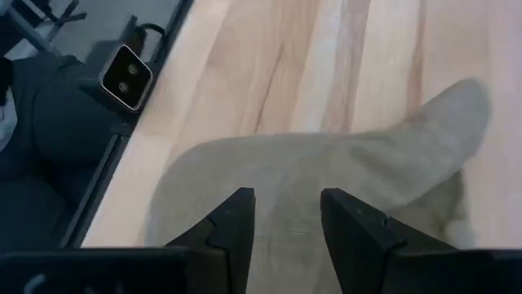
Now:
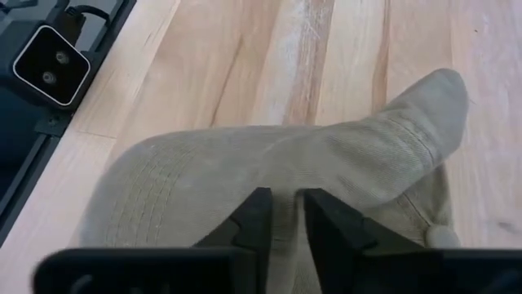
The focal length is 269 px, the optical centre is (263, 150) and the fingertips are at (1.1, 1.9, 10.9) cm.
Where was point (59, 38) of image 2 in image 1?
[131, 54]
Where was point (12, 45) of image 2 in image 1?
[99, 62]
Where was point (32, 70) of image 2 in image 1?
[112, 82]
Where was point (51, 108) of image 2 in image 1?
[123, 112]
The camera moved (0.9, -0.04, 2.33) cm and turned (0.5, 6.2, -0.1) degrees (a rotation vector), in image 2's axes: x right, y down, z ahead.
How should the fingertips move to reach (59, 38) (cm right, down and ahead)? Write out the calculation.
Match in image 1: (131, 54)
Lens distortion: small
Corrected for the turn = (131, 54) rotated by (-0.5, -6.2, 0.1) degrees = (93, 50)
Shift in x = 93 − 59 = 34 px
Pixels from centre = 93 − 263 = -170 px
Depth = (focal length × move right − pixels from centre × move ahead) ÷ shift = (269 × 0.9 − (-170) × 2.33) ÷ 34 = (242.1 − (-396.1)) ÷ 34 = 638.2 ÷ 34 = 18.8 cm
Right of the camera ≈ -14.5 cm
Down from the camera ≈ -7.9 cm
Offset = (right, down, depth) − fingertips = (-14.5, -7.9, 18.8) − (1.1, 1.9, 10.9) = (-15.6, -9.8, 7.9) cm
Would closing now pinch that exact spot? no
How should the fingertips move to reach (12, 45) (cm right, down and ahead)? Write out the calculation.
Match in image 1: (99, 62)
Lens distortion: small
Corrected for the turn = (99, 62) rotated by (-0.5, -6.2, 0.1) degrees = (57, 58)
Shift in x = 57 − 12 = 45 px
Pixels from centre = 57 − 263 = -206 px
Depth = (focal length × move right − pixels from centre × move ahead) ÷ shift = (269 × 0.9 − (-206) × 2.33) ÷ 45 = (242.1 − (-479.98)) ÷ 45 = 722.08 ÷ 45 = 16.0 cm
Right of the camera ≈ -15.1 cm
Down from the camera ≈ -6.3 cm
Offset = (right, down, depth) − fingertips = (-15.1, -6.3, 16.0) − (1.1, 1.9, 10.9) = (-16.2, -8.2, 5.1) cm
Would closing now pinch that exact spot? no
